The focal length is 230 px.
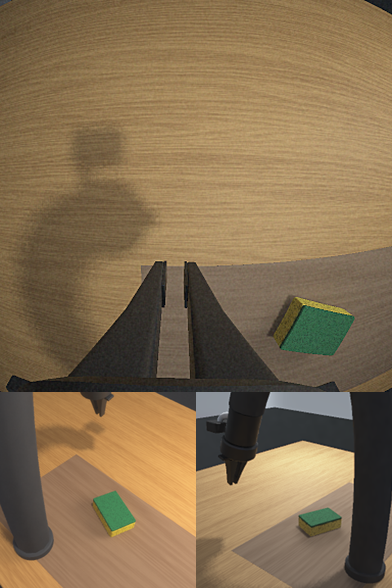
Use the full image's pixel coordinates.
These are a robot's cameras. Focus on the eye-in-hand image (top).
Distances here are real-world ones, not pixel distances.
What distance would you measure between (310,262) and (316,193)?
0.302ft

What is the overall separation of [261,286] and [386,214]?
0.24 metres

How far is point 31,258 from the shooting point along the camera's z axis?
26.2 cm

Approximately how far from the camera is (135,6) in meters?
0.27

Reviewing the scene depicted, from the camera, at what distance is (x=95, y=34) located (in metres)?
0.27

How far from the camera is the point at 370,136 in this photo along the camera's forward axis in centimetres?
28.1

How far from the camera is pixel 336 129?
0.913 ft

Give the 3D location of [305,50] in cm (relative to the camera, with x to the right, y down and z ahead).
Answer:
(17.4, -22.2, 27.9)

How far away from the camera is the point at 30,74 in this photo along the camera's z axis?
26.4 cm

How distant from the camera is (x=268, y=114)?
0.28m

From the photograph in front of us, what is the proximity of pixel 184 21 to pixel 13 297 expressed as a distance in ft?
1.65

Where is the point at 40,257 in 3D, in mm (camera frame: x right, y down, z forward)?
(-216, 88, 262)

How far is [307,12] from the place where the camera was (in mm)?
281

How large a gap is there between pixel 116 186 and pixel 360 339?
469 millimetres
